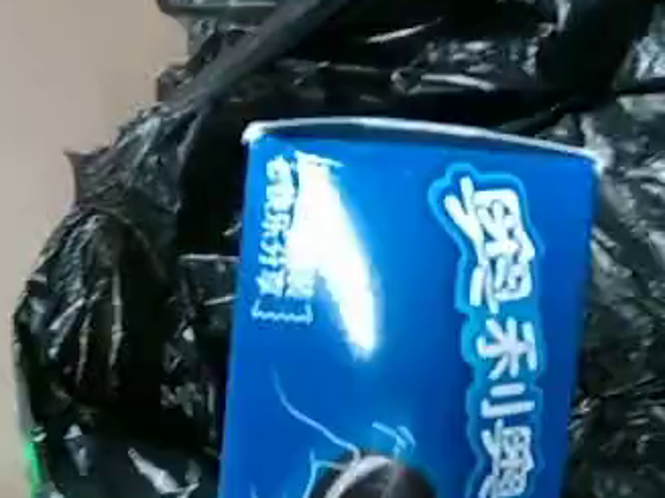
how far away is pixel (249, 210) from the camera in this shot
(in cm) 10.5
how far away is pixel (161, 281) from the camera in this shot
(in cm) 33.9
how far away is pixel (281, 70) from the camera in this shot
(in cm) 27.6
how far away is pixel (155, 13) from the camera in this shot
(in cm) 34.8
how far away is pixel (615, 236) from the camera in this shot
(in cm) 24.9
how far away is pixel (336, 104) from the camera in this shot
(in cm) 28.0
